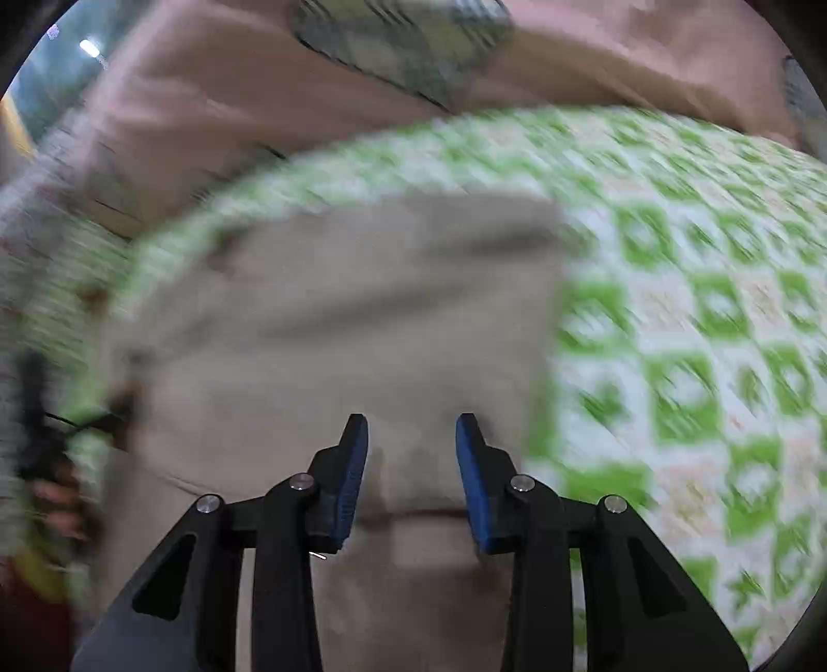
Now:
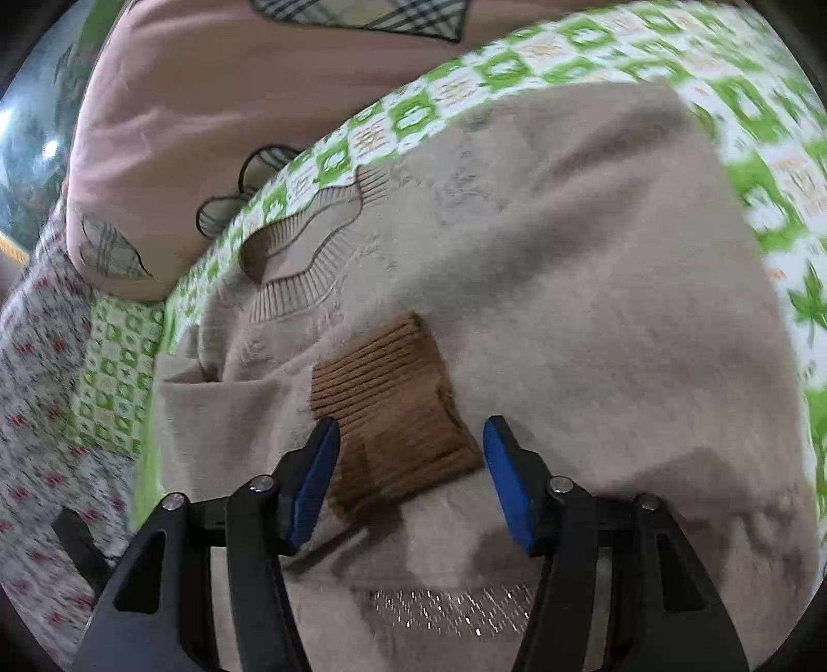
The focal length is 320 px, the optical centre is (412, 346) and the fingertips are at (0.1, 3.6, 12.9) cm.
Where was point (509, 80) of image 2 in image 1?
[460, 161]
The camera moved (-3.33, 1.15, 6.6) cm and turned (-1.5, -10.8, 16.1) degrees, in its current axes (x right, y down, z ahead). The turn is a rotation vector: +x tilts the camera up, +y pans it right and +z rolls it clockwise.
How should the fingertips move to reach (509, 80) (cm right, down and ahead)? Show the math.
Same point in image 1: (460, 161)
Lens distortion: too large to triangulate
Depth ≈ 15.5 cm
Right of the camera ≈ 6.6 cm
Down from the camera ≈ -18.2 cm
Offset = (right, down, depth) - fingertips = (6.6, -18.2, 15.5) - (0.1, 3.6, 12.9) = (6.5, -21.8, 2.6) cm
Between the fingers? no
